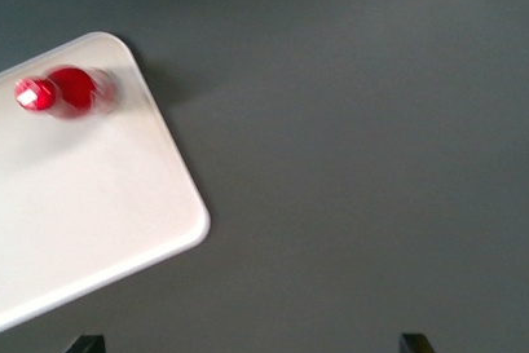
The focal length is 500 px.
Query: Locate the bottle and estimate the distance from the camera (centimeters).
Result: (66, 93), 43.0 centimeters
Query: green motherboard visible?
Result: no
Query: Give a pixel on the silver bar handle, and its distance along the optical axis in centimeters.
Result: not in this picture
